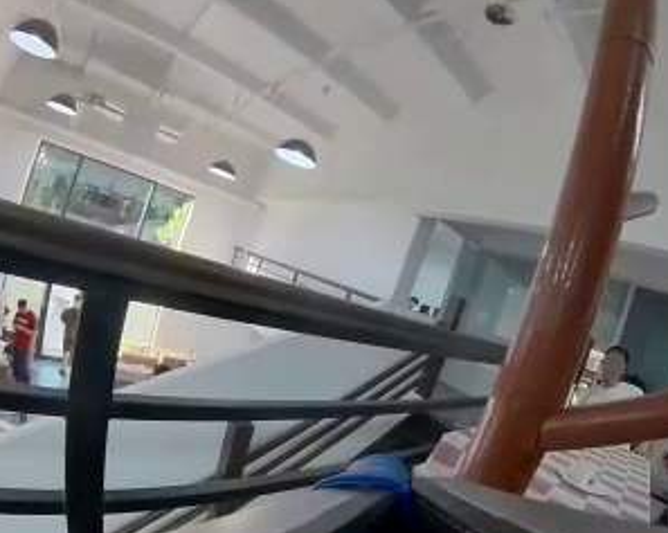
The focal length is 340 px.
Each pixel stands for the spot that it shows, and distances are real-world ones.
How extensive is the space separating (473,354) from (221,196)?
5.968 m

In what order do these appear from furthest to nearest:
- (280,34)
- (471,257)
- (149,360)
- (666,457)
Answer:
1. (471,257)
2. (149,360)
3. (280,34)
4. (666,457)

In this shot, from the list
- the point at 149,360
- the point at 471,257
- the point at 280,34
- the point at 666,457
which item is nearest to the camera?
the point at 666,457

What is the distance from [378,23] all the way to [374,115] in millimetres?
1519

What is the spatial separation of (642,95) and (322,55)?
4.547m

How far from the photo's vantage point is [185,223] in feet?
19.656

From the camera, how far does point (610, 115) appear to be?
115 mm

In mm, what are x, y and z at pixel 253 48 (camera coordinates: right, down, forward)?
(-1114, -2799, 4144)

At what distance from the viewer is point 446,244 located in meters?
4.978

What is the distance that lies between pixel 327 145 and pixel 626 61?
577.6 cm

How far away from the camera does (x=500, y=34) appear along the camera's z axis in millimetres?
2665

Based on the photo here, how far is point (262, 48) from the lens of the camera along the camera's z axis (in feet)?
13.437

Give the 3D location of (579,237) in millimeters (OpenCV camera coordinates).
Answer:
(96, -14, 113)

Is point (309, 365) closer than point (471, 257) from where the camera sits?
Yes

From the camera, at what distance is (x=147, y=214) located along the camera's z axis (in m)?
5.682

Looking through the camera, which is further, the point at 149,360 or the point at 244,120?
the point at 244,120

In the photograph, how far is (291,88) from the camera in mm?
4626

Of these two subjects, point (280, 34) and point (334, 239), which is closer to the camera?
point (280, 34)

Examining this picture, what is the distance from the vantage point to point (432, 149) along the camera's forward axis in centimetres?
415.0

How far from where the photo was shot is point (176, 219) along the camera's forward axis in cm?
596.1

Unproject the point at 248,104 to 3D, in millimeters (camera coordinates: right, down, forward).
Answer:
(-1362, -2496, 5175)

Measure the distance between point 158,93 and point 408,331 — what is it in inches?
234.62

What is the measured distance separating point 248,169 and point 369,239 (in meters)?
2.868
